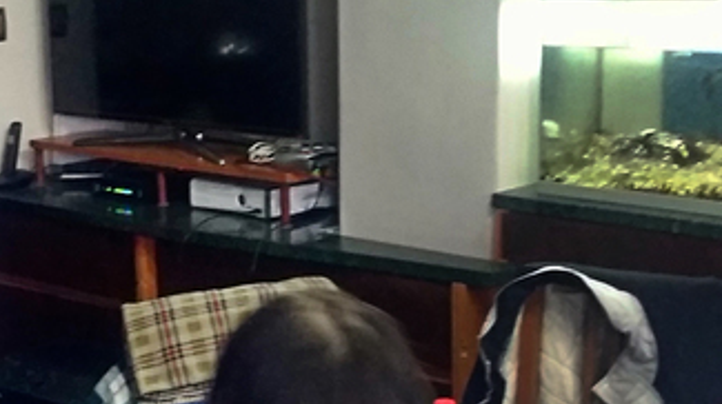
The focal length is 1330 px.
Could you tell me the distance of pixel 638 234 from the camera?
2.44m

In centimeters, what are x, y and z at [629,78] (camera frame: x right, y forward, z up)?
(49, 249, 23)

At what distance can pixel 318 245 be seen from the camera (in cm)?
273

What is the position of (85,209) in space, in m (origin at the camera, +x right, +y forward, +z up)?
(-0.64, 3.03, -0.02)

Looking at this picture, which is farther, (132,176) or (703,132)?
(132,176)

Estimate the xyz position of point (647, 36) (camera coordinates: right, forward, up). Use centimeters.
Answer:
(51, 242, 30)

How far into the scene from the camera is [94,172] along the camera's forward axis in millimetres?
3321

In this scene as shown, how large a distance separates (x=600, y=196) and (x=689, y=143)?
185 millimetres

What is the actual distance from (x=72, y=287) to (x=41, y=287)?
0.11 m

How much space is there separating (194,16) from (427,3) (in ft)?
2.26

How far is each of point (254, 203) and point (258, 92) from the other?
0.83ft

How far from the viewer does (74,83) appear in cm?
333

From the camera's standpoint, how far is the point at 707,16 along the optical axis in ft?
7.66

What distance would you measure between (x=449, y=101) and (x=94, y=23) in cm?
108

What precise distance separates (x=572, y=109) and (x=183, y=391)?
3.07 feet

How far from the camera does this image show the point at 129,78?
3.23 m

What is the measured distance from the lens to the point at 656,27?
2.41 meters

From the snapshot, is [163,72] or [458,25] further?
[163,72]

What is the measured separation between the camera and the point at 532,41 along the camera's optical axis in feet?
8.60

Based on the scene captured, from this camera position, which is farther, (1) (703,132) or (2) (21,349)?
(2) (21,349)

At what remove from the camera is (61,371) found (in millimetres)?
3015
